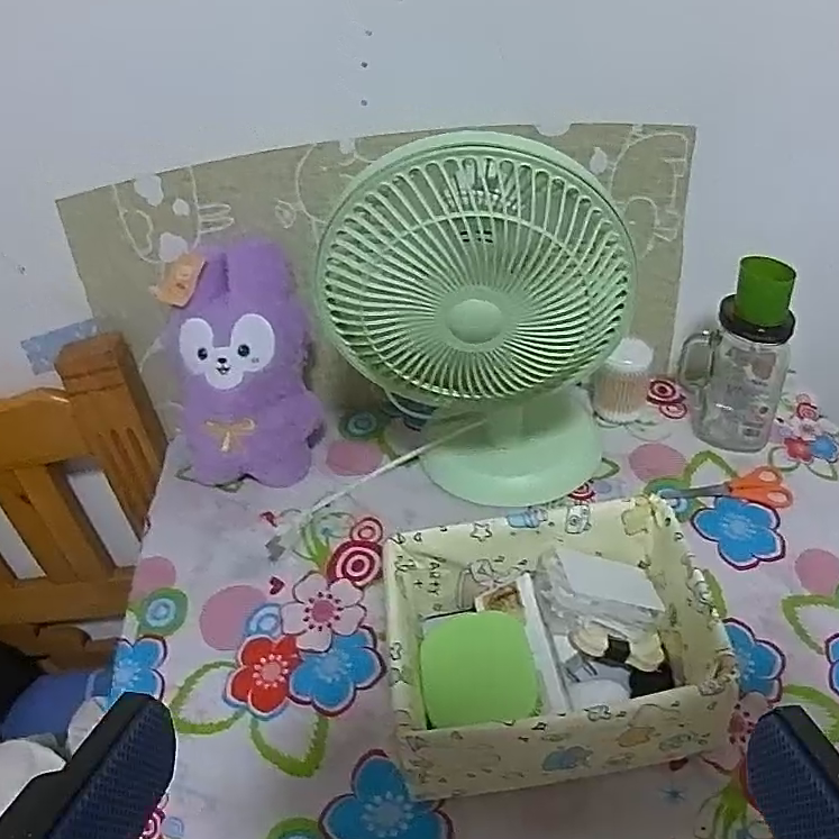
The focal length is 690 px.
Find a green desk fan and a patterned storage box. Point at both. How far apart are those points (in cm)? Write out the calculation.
Green desk fan: at (477, 267), depth ≈ 40.0 cm
Patterned storage box: at (434, 572), depth ≈ 47.5 cm
Gap in the image plane ≈ 19.2 cm
Depth gap = 47.5 - 40.0 = 7.5 cm
Total distance = √(gap in the image plane² + depth gap²) = √(19.2² + 7.5²) = 20.6 cm
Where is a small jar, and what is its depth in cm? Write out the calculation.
Pixel: (620, 384)
Edge pixels: (612, 424), (628, 338)
Apparent span = √((628 - 612)² + (424 - 338)²) = 87 px
Actual span ≈ 8.8 cm
Depth = focal length · actual span / apparent span = 690 · 8.8 / 87 = 69.8 cm
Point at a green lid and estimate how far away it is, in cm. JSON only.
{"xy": [764, 283], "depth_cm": 52.3}
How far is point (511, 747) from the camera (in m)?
0.364
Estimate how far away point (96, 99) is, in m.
0.459
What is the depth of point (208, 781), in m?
0.430
